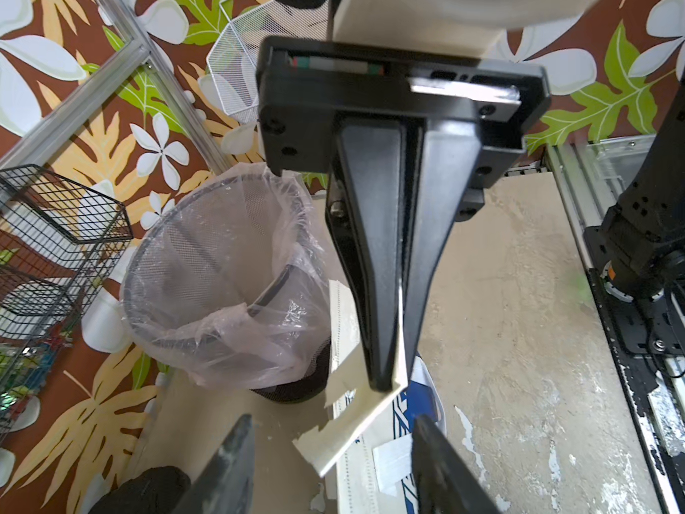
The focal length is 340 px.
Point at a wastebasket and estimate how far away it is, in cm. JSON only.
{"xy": [226, 281], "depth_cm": 54.5}
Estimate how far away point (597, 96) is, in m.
0.587
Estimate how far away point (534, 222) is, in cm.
59.6
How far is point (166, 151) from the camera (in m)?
0.712
